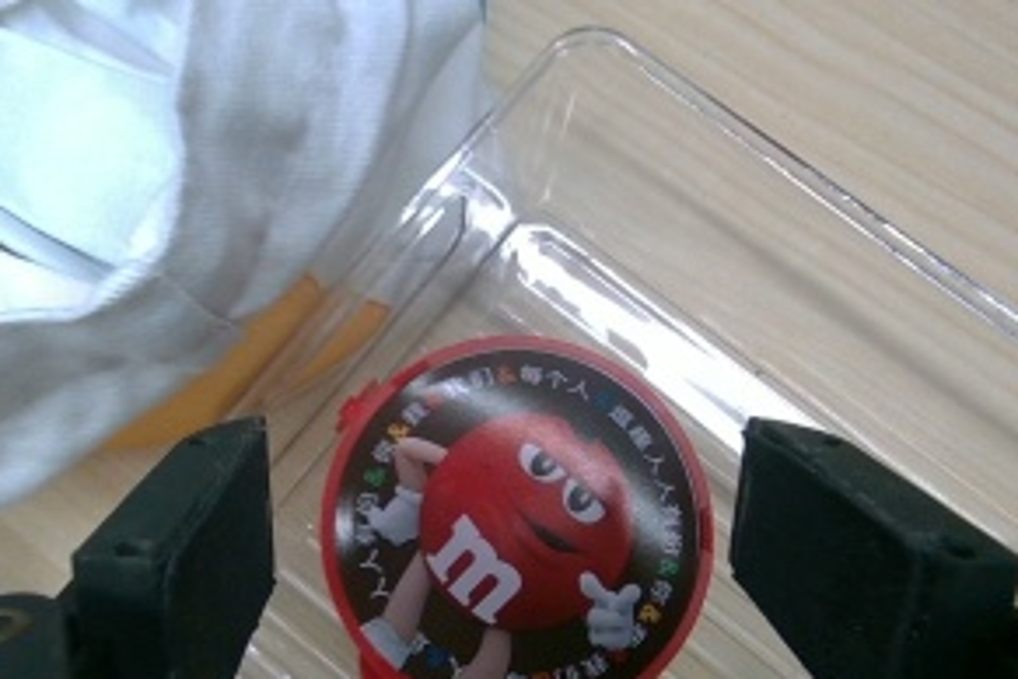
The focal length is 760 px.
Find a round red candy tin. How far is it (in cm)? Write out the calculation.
Position in the image: (515, 530)
Edge pixels: (323, 533), (711, 533)
Size in the image = 711 − 323 = 388 px
Actual size ≈ 6.0 cm
Distance = focal length × actual size ÷ size in the image = 760 × 6.0 ÷ 388 = 11.8 cm
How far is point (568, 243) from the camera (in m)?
0.218
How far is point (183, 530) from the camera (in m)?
0.071
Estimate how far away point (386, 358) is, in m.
0.208
